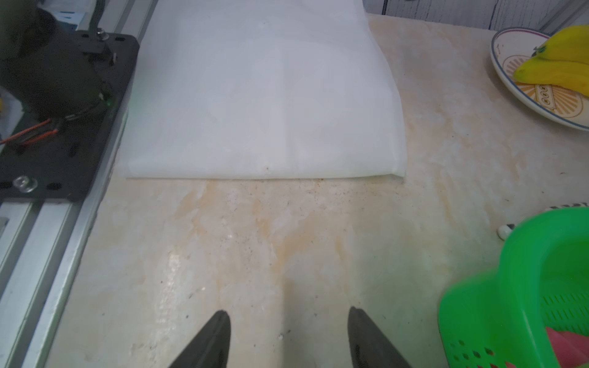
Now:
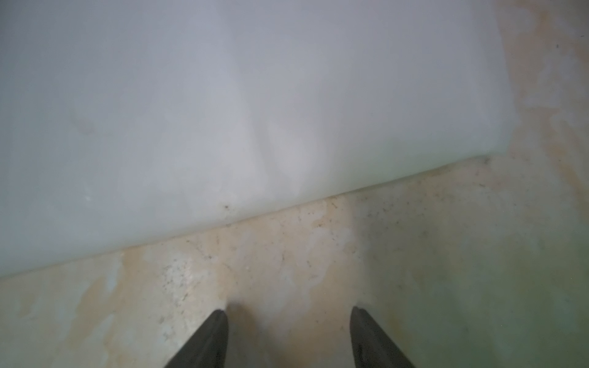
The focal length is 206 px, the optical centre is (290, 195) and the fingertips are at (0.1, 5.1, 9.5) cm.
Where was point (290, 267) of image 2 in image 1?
[290, 208]
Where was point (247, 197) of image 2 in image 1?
[278, 166]
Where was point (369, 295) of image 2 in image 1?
[328, 230]
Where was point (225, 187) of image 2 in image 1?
[269, 158]
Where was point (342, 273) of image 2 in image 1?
[316, 217]
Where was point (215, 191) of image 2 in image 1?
[263, 159]
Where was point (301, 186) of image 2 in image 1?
[304, 167]
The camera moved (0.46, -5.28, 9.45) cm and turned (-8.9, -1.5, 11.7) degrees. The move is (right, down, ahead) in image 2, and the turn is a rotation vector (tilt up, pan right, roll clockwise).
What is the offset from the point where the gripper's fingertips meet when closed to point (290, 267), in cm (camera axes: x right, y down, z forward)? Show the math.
In image 1: (290, 208)
Lens distortion: small
With the camera's turn undone = (290, 208) rotated by (8.9, 1.5, -11.7) degrees = (295, 175)
Parallax in y = 175 - 267 = -92 px
Pixels from centre = 175 - 195 = -20 px
Depth = (focal length * move down - pixels from centre * move ahead) / parallax = (206 * (-5.28) - (-20) * 9.45) / (-92) = (-1087.68 - (-189)) / (-92) = -898.68 / (-92) = 9.8 cm
Right of the camera ≈ 0.0 cm
Down from the camera ≈ 3.2 cm
From the fingertips = (right, down, depth) - fingertips = (0.0, 3.2, 9.8) - (0.1, 5.1, 9.5) = (-0.1, -1.9, 0.3) cm
Between the fingers? maybe
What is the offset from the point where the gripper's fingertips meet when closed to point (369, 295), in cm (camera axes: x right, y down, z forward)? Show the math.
In image 1: (328, 230)
Lens distortion: small
With the camera's turn undone = (328, 230) rotated by (8.9, 1.5, -11.7) degrees = (336, 189)
Parallax in y = 189 - 295 = -106 px
Pixels from centre = 189 - 195 = -6 px
Depth = (focal length * move down - pixels from centre * move ahead) / parallax = (206 * (-5.28) - (-6) * 9.45) / (-106) = (-1087.68 - (-56.7)) / (-106) = -1030.98 / (-106) = 9.7 cm
Right of the camera ≈ 3.7 cm
Down from the camera ≈ 4.4 cm
From the fingertips = (right, down, depth) - fingertips = (3.7, 4.4, 9.7) - (0.1, 5.1, 9.5) = (3.6, -0.7, 0.2) cm
Between the fingers? maybe
